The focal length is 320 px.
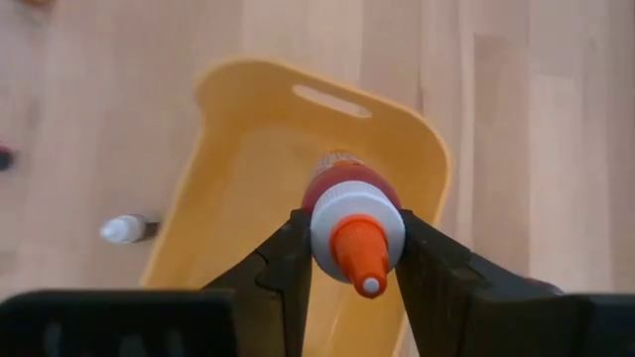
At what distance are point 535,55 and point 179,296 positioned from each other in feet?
1.060

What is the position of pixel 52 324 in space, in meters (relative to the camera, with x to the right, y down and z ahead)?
(-0.030, 0.017, 0.037)

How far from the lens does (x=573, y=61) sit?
0.876 ft

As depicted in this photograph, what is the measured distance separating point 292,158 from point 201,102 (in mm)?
81

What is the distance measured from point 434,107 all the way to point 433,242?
0.200 m

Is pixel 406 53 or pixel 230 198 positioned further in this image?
pixel 406 53

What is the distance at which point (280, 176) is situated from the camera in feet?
0.773

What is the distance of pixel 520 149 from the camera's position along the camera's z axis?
25.7cm

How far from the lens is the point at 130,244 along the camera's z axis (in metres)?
0.229

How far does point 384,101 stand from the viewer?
17.1cm

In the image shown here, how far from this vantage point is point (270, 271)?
67 millimetres

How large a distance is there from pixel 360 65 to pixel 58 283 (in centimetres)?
27.1

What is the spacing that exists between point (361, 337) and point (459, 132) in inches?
6.66

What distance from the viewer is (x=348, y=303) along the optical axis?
0.228m

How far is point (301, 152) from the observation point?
237 mm

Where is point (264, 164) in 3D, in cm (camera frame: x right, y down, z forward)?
(-3.8, -0.9, 23.6)

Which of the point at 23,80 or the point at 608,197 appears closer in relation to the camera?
the point at 23,80

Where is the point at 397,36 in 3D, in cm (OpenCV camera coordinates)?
(6.5, -11.3, 25.9)

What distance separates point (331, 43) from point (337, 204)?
0.200 metres

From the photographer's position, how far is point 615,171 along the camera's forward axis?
26.0 cm
